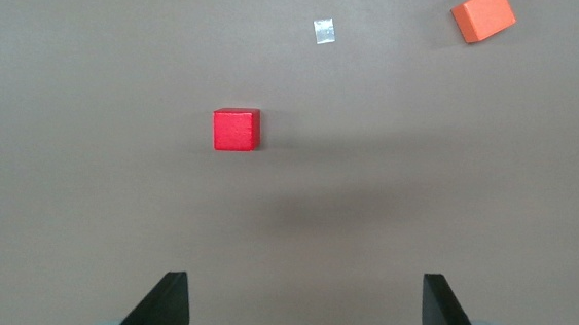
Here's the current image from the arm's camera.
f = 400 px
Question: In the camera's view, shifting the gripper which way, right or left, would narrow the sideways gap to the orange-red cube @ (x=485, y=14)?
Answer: Right

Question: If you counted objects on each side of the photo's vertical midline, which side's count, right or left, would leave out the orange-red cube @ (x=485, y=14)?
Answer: Left

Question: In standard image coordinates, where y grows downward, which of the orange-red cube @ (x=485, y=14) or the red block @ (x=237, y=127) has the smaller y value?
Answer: The orange-red cube

